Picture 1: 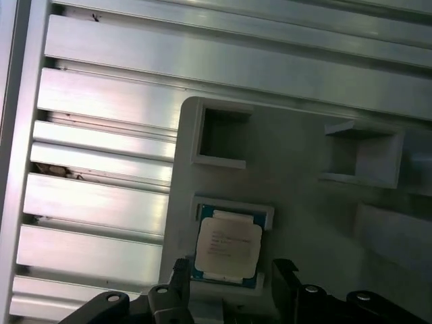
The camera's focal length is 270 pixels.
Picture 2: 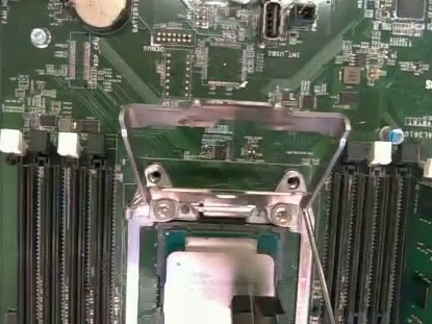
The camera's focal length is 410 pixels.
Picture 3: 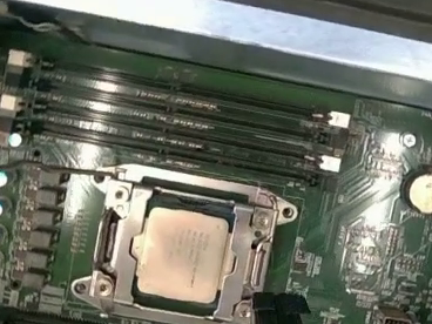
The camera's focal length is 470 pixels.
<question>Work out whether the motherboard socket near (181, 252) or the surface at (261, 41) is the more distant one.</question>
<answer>motherboard socket near (181, 252)</answer>
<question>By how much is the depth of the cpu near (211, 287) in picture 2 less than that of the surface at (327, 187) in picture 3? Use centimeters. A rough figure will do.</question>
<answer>7</answer>
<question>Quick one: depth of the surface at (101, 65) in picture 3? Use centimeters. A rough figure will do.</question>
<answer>23</answer>
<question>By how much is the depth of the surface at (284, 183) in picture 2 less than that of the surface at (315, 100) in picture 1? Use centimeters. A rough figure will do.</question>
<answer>3</answer>
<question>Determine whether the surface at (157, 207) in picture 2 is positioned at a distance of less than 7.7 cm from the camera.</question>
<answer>no</answer>
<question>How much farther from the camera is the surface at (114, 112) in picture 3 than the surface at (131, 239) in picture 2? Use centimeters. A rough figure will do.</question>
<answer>6</answer>
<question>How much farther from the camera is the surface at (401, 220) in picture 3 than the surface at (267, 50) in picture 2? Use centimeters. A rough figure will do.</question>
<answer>7</answer>
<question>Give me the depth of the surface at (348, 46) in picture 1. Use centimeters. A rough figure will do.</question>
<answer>20</answer>
